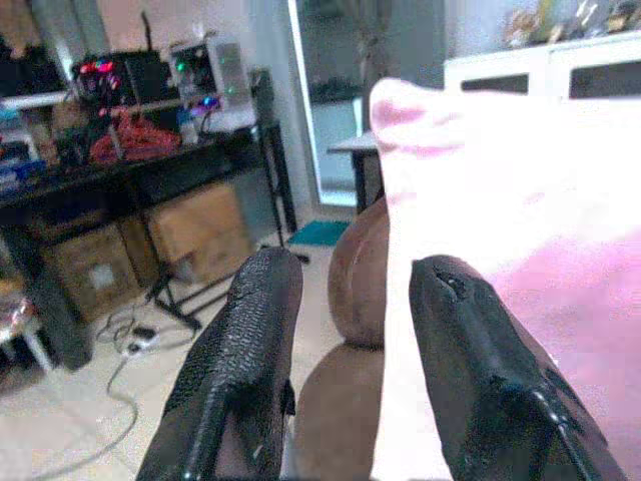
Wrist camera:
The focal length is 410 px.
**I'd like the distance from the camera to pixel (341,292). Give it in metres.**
0.844 m.

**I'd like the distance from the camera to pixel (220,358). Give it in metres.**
0.062 m.

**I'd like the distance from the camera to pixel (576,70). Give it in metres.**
1.296 m.

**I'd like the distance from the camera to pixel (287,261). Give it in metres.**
0.095 m.

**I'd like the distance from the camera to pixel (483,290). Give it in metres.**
0.078 m.

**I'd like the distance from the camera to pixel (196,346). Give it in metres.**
0.067 m.

